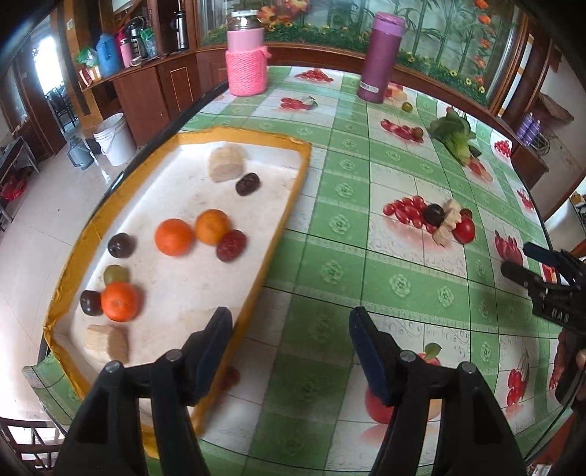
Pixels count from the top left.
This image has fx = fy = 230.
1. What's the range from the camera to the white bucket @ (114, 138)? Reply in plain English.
I'd estimate 113.4 centimeters.
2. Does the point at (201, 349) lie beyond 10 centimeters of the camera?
No
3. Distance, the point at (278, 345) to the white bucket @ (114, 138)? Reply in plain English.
Around 186.9 centimeters, point to point.
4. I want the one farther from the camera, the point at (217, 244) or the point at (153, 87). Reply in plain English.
The more distant is the point at (153, 87).
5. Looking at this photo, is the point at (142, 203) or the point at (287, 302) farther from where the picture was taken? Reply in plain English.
My answer is the point at (142, 203).
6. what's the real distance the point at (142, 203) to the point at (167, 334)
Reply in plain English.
Estimated: 15.8 centimeters.
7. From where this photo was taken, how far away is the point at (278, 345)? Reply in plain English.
That's 16.2 centimeters.
